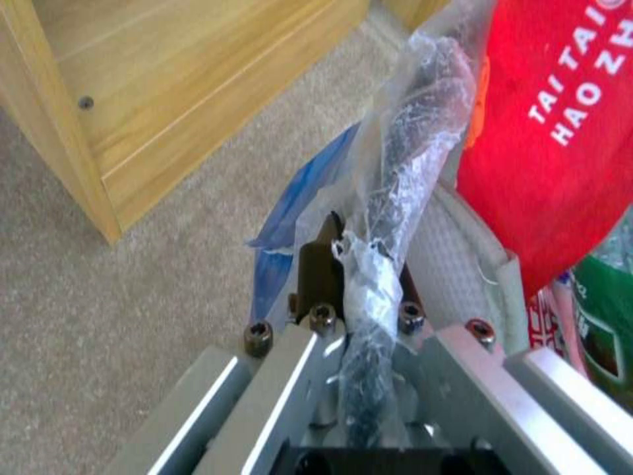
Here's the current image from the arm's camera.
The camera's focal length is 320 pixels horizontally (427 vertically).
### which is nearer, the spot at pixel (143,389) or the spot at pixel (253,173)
The spot at pixel (143,389).

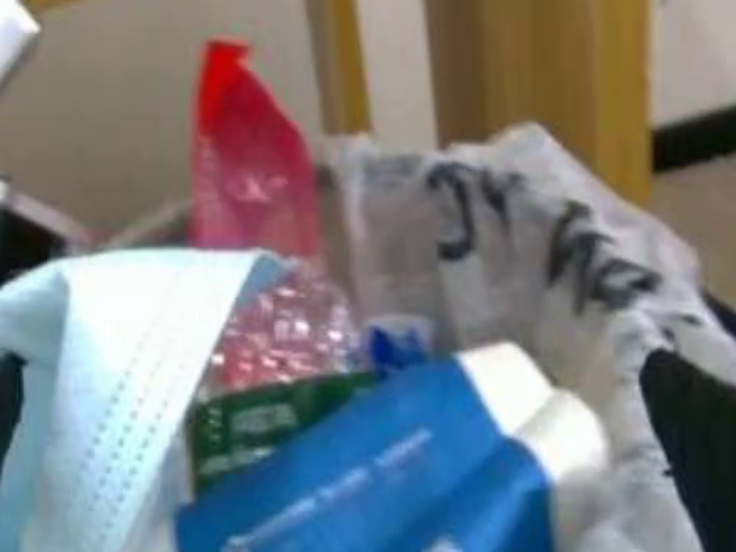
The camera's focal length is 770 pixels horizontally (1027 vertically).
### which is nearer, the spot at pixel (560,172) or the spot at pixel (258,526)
The spot at pixel (258,526).

